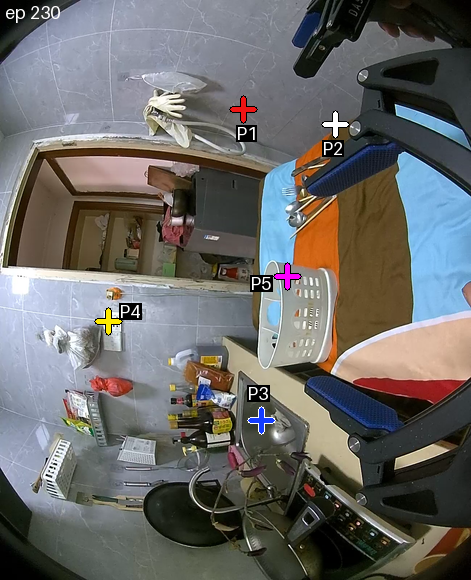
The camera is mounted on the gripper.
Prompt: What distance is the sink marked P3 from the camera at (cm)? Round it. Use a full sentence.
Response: Judging by eye, the sink marked P3 is 78 centimeters from the camera.

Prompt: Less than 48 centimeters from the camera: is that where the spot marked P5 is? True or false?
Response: true

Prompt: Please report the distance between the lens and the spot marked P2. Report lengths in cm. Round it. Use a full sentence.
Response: The scene depth at the spot marked P2 is 82 centimeters.

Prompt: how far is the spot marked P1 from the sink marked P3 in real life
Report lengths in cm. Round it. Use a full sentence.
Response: The spot marked P1 lies at a distance from the sink marked P3 of about 138 centimeters.

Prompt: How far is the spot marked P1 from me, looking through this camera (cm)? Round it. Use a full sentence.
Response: The z-distance from the camera to the spot marked P1 is 80 centimeters.

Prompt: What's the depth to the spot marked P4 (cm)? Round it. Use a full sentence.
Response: The camera sees the spot marked P4 at a depth of 82 centimeters.

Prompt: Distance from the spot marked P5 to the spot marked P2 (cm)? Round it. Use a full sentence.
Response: The segment joining the spot marked P2 and the spot marked P5 has a length of 100 centimeters.

